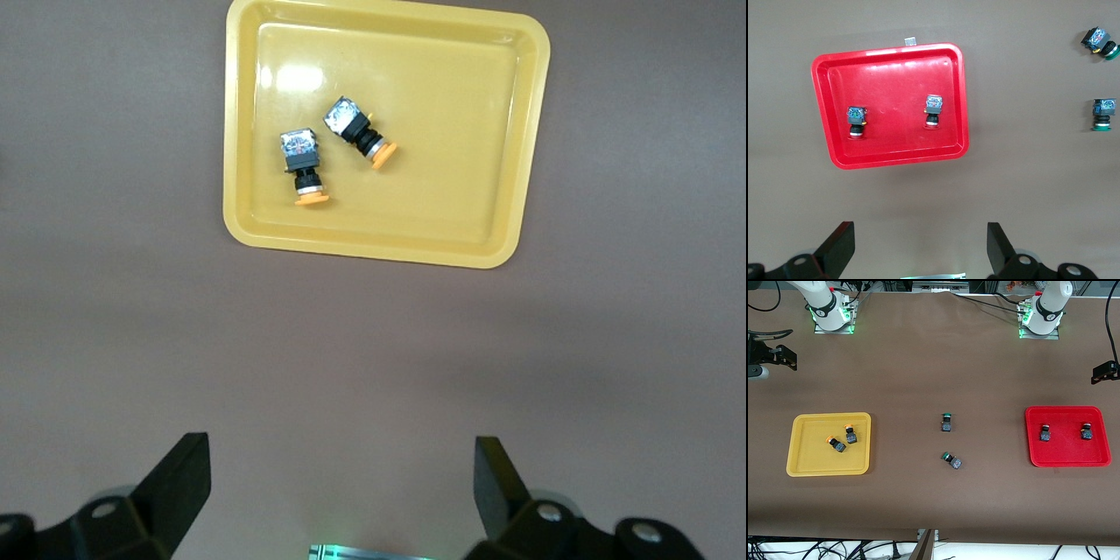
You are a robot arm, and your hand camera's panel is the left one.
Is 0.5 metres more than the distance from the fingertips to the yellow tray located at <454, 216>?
Yep.
